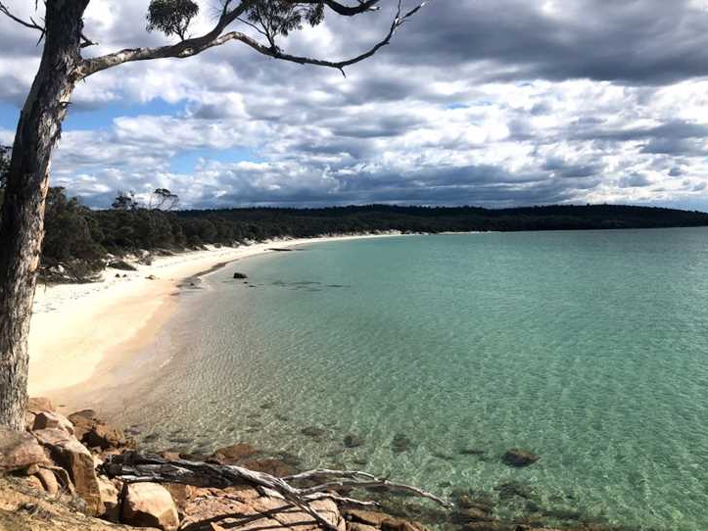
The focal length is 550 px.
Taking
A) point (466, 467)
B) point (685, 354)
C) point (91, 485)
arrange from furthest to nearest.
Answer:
point (685, 354)
point (466, 467)
point (91, 485)

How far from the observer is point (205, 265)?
59.4 metres

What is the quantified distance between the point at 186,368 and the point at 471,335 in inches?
464

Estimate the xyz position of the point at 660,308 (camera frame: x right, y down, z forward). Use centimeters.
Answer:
(1762, 246, 3087)

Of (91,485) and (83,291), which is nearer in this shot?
(91,485)

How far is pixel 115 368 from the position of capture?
17.0 m

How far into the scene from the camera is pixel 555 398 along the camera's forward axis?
565 inches

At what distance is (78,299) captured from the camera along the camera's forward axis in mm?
28700

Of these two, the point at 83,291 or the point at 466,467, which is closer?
the point at 466,467

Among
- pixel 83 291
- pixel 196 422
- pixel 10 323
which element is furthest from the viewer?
pixel 83 291

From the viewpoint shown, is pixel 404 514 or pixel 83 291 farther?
pixel 83 291

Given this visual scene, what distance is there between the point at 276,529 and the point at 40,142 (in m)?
5.54

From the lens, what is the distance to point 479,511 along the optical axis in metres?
8.66

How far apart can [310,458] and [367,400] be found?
3708mm

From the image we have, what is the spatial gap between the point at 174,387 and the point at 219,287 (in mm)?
25521

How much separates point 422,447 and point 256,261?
61173 mm

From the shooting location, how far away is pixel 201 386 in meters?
15.3

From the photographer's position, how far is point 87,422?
35.6 ft

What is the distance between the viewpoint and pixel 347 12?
30.5 feet

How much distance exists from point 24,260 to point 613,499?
962 centimetres

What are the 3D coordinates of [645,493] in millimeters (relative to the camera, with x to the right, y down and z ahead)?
(5039, 3933, 9279)

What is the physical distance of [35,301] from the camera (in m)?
26.2

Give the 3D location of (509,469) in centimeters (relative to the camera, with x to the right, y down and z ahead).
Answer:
(291, 382, 1014)
